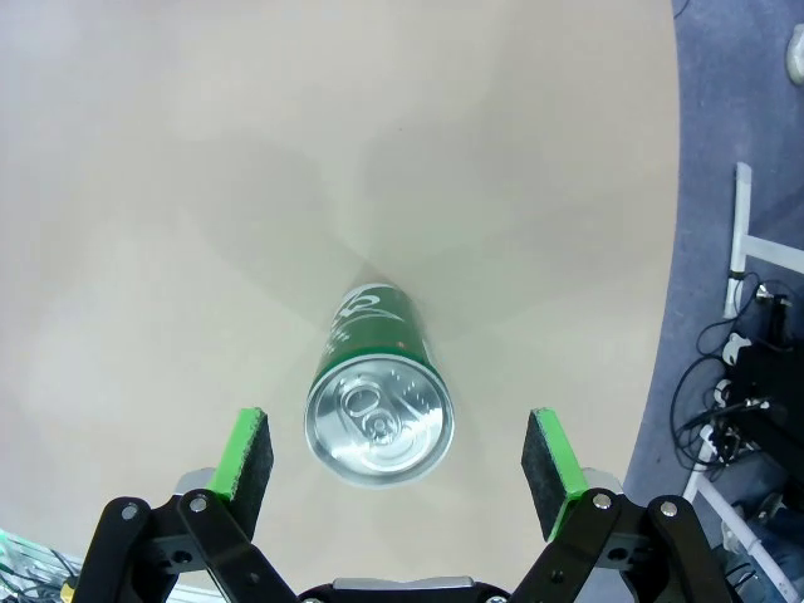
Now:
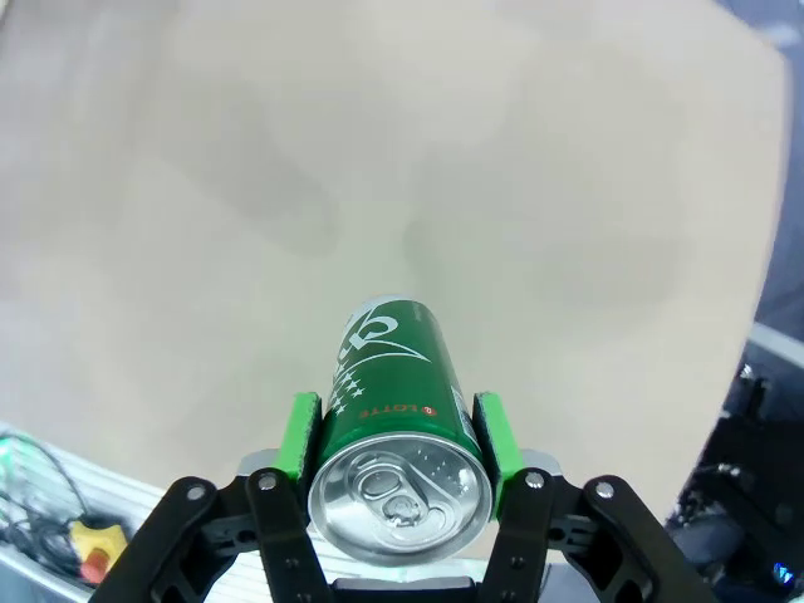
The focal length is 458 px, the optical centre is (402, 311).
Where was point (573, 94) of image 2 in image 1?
[278, 70]
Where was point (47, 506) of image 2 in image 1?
[47, 573]
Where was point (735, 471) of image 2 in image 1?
[765, 405]
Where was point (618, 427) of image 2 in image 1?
[481, 459]
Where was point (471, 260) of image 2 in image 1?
[213, 311]
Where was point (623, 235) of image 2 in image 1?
[398, 225]
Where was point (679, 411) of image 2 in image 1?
[571, 424]
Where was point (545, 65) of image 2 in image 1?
[237, 51]
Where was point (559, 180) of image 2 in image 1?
[285, 184]
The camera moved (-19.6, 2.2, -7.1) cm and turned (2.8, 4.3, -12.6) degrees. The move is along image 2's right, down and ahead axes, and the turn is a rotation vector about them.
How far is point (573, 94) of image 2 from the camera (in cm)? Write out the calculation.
Same point in image 1: (278, 70)
Lens distortion: too large to triangulate
Depth ≈ 31.7 cm
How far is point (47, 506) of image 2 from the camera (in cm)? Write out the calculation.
Same point in image 1: (47, 573)
Lens distortion: too large to triangulate
Depth ≈ 54.9 cm
